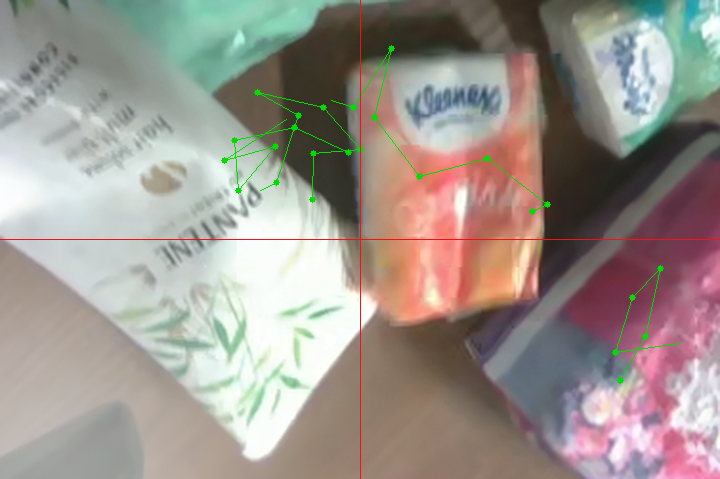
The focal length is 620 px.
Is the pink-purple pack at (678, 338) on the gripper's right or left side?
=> right
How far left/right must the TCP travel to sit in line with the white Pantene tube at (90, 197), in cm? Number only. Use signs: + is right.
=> -8
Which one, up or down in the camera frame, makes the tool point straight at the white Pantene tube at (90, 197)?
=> up
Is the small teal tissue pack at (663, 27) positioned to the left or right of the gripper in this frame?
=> right
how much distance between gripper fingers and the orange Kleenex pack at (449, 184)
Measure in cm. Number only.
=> 9
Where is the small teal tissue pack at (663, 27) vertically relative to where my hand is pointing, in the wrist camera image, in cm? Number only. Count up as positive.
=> +4
